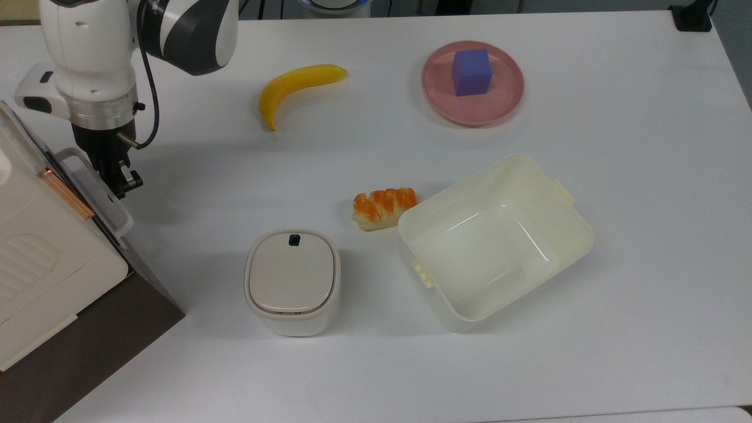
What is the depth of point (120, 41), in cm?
56.1
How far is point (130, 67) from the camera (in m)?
0.613
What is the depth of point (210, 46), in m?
0.608
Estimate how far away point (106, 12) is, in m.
0.527
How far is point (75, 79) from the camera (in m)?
0.574
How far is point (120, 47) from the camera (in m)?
0.564
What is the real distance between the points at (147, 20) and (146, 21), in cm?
0.2
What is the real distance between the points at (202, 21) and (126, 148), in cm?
21.0
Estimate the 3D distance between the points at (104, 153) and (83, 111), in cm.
7.6
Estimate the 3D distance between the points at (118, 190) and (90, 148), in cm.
8.1
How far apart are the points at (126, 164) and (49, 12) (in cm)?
23.2
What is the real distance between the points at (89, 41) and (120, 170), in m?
0.208
